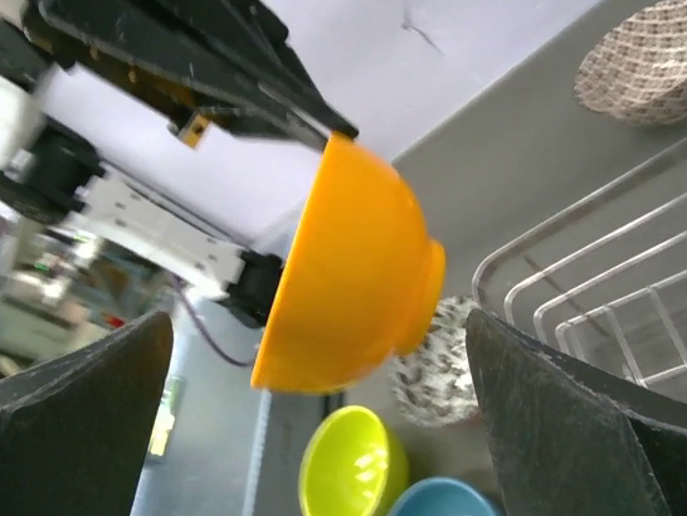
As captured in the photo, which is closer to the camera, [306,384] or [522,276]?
[306,384]

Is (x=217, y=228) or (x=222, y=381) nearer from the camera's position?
(x=222, y=381)

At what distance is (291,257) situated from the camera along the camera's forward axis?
0.515ft

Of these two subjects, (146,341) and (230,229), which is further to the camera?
(230,229)

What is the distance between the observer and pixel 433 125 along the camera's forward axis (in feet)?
2.652

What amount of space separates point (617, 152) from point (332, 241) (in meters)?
0.402

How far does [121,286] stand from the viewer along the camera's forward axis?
378.7cm

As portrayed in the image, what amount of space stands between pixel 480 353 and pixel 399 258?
4.5 centimetres

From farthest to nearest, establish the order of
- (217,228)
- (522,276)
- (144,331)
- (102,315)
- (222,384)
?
(102,315) → (217,228) → (222,384) → (522,276) → (144,331)

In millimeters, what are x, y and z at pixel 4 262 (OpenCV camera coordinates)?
(-594, 8, 840)

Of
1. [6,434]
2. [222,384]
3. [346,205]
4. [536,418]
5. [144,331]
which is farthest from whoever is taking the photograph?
[222,384]

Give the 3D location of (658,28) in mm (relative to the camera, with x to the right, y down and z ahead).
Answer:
(275, -200, 430)

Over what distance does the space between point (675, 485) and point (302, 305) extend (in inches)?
4.37

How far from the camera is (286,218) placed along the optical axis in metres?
0.967

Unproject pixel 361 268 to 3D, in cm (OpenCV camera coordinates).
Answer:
(0.6, 0.3, 16.2)

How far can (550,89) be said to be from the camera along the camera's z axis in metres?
0.571

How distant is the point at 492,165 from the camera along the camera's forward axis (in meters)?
0.583

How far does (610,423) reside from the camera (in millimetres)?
76

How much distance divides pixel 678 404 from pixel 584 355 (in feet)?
1.094

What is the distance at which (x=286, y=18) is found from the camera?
2.274ft

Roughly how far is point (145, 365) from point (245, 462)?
1.936ft

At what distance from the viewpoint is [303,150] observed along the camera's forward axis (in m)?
0.870

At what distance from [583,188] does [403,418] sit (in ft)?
0.922
